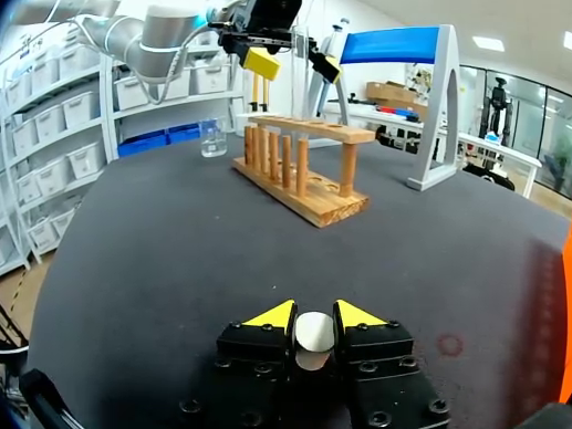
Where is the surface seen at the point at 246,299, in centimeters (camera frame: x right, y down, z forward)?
(-2.6, 5.3, 14.0)

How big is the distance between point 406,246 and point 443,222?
71 millimetres

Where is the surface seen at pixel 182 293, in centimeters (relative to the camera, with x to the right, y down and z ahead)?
(-7.3, 5.3, 14.3)

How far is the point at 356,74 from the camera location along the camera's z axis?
2.90m

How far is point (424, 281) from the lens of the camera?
139 millimetres

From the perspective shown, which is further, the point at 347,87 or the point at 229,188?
the point at 347,87

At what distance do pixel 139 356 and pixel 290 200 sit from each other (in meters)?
0.20

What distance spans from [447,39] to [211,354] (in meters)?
0.44

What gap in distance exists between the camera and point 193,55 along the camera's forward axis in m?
1.57

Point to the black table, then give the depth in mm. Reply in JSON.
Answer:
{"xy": [168, 248], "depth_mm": 192}

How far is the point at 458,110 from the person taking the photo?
0.29 metres

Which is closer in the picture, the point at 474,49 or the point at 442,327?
the point at 442,327

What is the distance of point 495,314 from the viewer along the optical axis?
3.78 inches

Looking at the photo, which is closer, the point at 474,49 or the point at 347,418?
the point at 347,418

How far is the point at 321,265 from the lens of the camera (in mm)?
166

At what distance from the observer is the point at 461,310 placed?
4.27 inches

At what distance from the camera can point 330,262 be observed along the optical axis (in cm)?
16.8

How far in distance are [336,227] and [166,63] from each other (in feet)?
1.31
